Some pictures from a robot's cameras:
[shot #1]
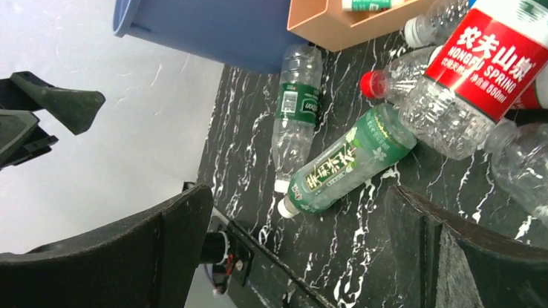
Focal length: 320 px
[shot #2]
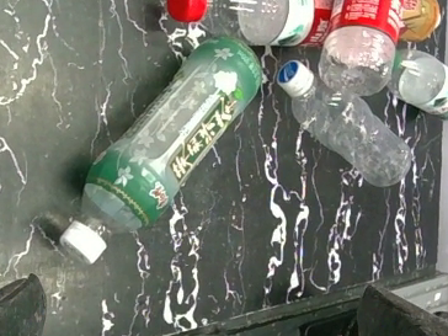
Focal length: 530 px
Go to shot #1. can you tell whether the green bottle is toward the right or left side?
right

